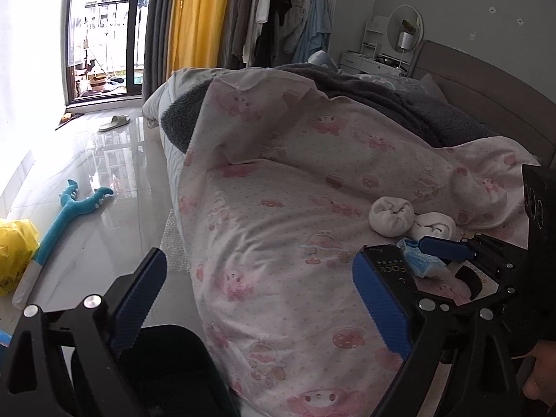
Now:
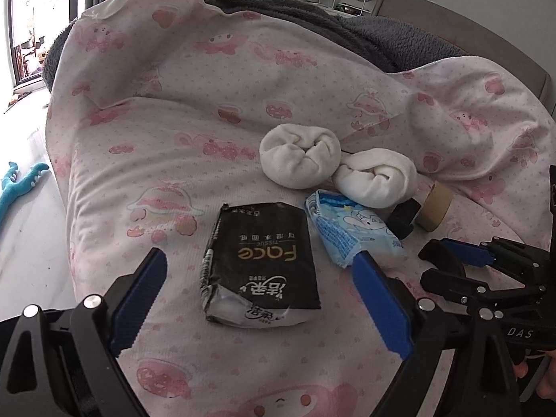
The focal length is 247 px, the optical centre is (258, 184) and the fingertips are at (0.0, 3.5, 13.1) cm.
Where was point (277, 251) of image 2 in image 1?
[396, 268]
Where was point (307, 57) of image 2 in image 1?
[388, 143]
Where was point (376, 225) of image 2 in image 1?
[434, 257]
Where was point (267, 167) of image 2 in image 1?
[375, 223]
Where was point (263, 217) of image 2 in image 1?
[384, 252]
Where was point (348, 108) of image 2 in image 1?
[413, 181]
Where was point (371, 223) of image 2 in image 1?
[431, 256]
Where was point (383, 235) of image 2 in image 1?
[438, 262]
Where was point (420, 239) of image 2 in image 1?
[456, 266]
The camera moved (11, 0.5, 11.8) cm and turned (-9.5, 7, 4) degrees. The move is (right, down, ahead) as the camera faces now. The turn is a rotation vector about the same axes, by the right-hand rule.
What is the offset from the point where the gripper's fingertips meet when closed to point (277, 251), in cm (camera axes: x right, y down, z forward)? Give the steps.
Match in image 1: (396, 268)
Lens distortion: too large to triangulate
Estimated depth ≈ 12.4 cm
Right of the camera = (x - centre x) · depth / focal length = (277 - 258) · 12.4 / 247 = 1.0 cm
Down from the camera = (y - centre y) · depth / focal length = (251 - 184) · 12.4 / 247 = 3.4 cm
Offset = (right, down, depth) - fingertips = (1.0, 3.4, 12.4) - (0.0, 3.5, 13.1) = (1.0, -0.1, -0.7) cm
Between the fingers? yes
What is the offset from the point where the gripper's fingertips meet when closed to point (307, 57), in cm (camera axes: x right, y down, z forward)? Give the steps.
Match in image 1: (388, 143)
Lens distortion: too large to triangulate
Estimated depth ≈ 26.6 cm
Right of the camera ≈ 6.0 cm
Down from the camera ≈ -15.3 cm
Offset = (right, down, depth) - fingertips = (6.0, -15.3, 26.6) - (0.0, 3.5, 13.1) = (6.0, -18.8, 13.5) cm
Between the fingers? no
